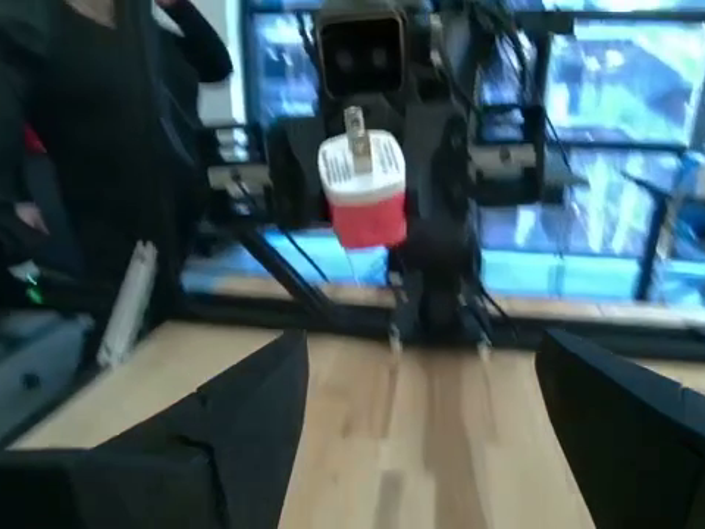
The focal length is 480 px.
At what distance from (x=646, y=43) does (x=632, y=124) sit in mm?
515

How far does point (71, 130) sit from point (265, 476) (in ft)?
2.183

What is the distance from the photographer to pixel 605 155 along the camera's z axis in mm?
3160

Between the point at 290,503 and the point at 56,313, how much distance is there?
49.7 centimetres

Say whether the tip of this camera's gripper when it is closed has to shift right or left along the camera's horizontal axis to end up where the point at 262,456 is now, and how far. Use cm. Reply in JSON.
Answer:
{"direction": "left", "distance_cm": 3.3}

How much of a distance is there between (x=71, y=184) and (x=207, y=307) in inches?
9.55

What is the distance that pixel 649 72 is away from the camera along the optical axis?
3006 millimetres

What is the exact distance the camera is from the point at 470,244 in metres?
0.538

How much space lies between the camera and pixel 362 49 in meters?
0.242

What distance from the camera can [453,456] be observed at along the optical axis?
40.2 cm

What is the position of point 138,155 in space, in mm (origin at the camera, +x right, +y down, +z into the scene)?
(-249, -128, 571)

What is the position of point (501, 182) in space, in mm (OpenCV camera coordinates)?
(82, -45, 256)

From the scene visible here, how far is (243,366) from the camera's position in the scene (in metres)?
0.085

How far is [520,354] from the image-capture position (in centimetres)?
56.3

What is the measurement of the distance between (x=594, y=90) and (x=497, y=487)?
134.91 inches

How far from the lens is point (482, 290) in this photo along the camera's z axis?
2.065 feet

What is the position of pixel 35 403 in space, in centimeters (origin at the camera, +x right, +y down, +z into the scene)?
(-30.5, 13.4, 47.7)

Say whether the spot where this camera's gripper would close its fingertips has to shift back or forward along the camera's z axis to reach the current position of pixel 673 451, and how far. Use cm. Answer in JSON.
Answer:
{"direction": "back", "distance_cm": 4.7}

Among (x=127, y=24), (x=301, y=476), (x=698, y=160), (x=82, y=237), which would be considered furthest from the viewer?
(x=698, y=160)

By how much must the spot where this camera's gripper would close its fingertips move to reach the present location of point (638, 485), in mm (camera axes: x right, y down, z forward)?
(25, 15, -40)

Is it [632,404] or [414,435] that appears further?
[414,435]

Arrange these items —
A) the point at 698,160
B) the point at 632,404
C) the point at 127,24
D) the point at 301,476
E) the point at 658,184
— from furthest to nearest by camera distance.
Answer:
the point at 658,184, the point at 698,160, the point at 127,24, the point at 301,476, the point at 632,404

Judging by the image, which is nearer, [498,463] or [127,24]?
[498,463]

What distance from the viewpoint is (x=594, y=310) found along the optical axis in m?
0.656

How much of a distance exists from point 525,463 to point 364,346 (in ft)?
0.795

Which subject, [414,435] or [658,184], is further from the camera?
[658,184]

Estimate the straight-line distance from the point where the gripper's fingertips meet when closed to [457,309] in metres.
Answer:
0.491
